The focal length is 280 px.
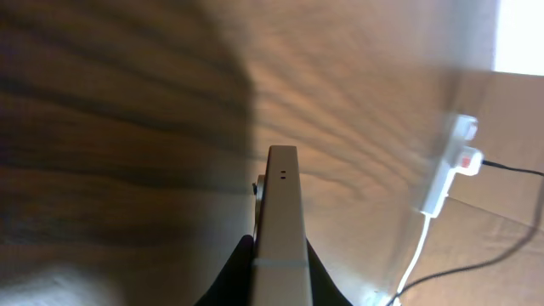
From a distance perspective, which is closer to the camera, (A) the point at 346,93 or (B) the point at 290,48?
(B) the point at 290,48

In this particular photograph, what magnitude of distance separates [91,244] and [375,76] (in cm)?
17.1

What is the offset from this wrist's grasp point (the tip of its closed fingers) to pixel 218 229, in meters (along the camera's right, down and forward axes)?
(-0.021, -0.004, 0.013)

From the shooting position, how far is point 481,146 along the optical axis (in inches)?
33.52

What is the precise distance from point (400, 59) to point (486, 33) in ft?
1.405

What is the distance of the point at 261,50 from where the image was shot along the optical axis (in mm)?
96

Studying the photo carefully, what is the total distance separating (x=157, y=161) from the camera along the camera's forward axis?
79mm

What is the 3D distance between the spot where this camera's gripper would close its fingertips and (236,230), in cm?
2.7

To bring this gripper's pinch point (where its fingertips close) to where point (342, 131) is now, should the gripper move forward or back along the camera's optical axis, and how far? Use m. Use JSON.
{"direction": "forward", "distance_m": 0.070}

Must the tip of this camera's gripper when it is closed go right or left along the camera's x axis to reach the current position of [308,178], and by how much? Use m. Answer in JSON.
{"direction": "right", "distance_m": 0.019}

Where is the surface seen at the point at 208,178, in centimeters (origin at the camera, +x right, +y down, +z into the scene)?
(-2.3, 0.9, 9.6)

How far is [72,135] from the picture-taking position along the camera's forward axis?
2.41 inches

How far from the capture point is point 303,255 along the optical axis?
0.207 feet

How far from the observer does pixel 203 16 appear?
0.250ft

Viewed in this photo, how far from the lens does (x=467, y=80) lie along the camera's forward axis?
19.27 inches

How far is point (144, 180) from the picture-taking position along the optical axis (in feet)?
0.256

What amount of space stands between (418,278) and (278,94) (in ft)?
3.353

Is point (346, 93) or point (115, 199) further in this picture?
point (346, 93)

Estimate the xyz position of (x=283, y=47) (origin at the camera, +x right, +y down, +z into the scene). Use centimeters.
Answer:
(0.3, -4.0, 10.5)

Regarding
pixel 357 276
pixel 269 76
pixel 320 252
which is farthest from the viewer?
pixel 357 276

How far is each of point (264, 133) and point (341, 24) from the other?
66 mm

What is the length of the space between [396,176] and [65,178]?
305 millimetres

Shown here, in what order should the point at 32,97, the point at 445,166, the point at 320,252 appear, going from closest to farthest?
1. the point at 32,97
2. the point at 320,252
3. the point at 445,166

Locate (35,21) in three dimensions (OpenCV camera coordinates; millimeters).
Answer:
(-45, -25, 51)

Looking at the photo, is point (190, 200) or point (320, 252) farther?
point (320, 252)

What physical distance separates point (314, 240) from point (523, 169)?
913mm

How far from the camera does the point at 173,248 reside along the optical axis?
94 millimetres
